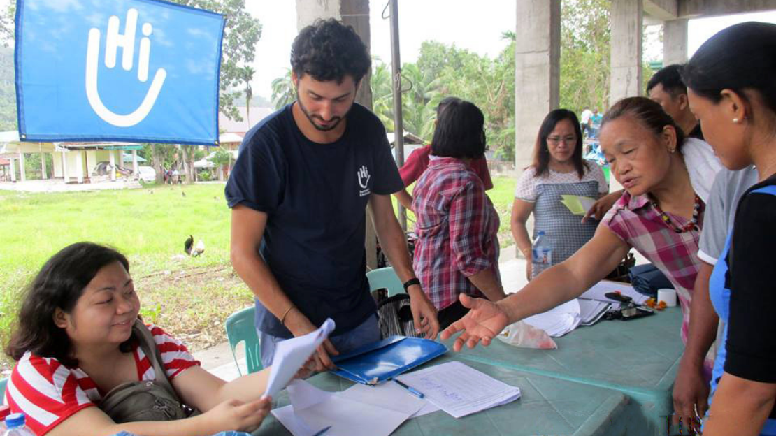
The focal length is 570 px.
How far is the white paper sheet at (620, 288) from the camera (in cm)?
257.8
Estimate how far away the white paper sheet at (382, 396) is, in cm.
149.5
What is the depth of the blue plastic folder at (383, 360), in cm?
175.5
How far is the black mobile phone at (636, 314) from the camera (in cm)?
223.6
